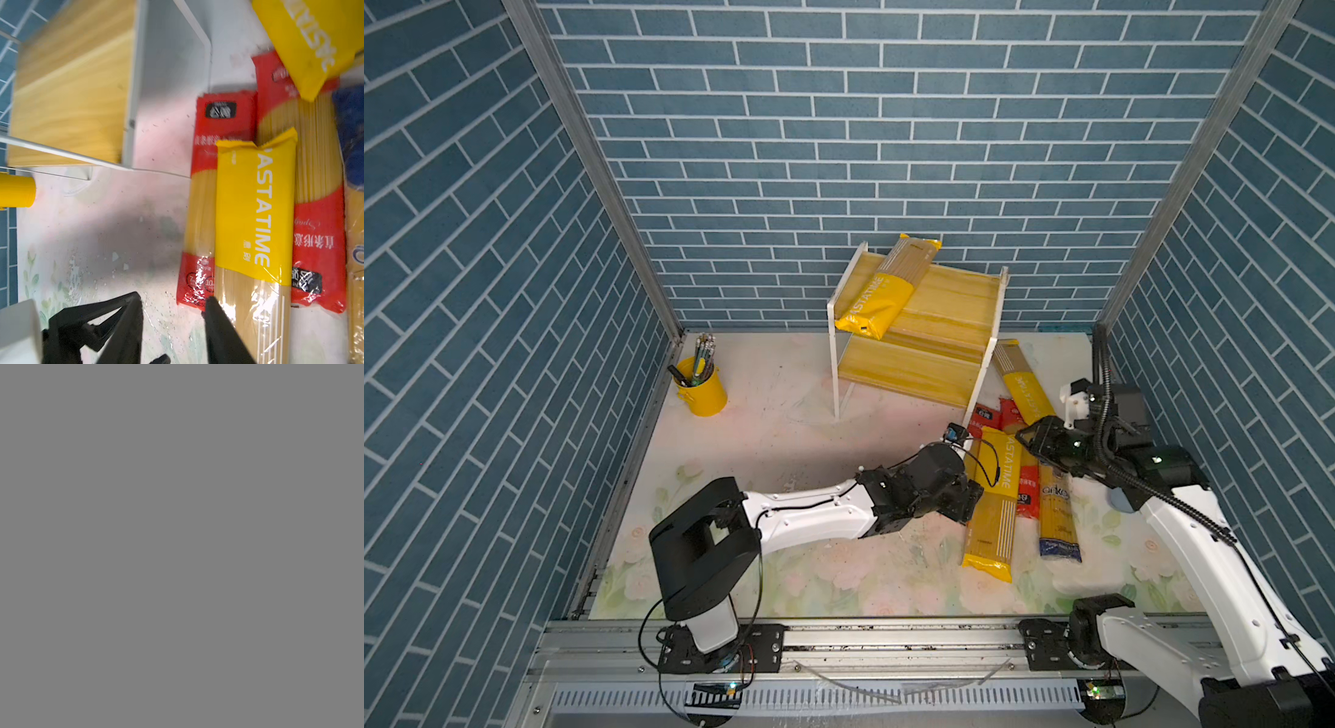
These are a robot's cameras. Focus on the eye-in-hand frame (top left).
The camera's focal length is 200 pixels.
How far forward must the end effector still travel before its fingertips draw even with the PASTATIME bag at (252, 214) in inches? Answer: 5.3 inches.
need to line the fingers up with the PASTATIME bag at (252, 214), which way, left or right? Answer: Right.
